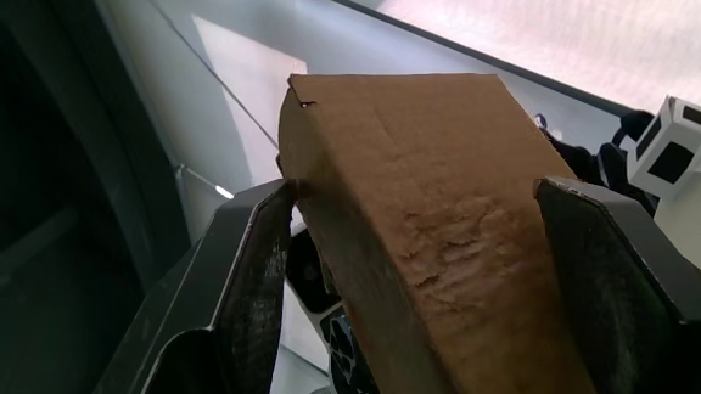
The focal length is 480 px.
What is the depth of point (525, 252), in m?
0.096
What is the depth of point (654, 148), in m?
0.630
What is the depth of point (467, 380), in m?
0.077
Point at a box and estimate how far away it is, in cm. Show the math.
Location: (659, 162)
Opposite edges: (646, 190), (688, 102)
Size in the image = √((688 - 646)² + (190 - 102)²) = 98 px
Actual size ≈ 13.3 cm
Depth = focal length × actual size / size in the image = 480 × 13.3 / 98 = 65.1 cm
